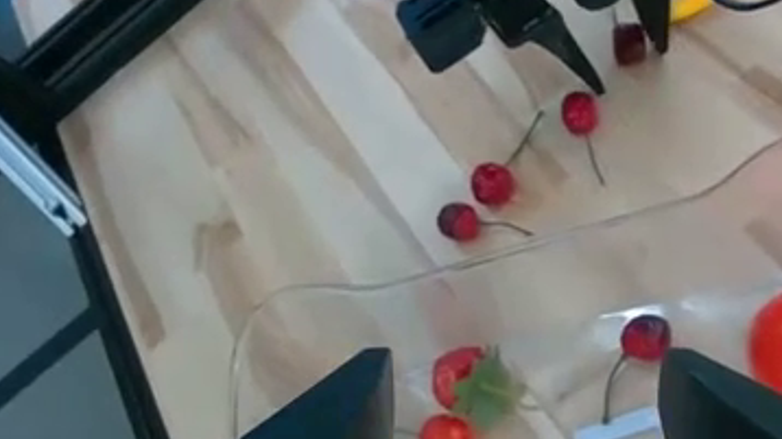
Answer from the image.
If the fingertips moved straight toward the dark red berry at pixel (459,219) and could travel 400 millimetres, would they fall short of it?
no
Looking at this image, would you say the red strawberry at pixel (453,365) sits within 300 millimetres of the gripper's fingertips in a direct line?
yes
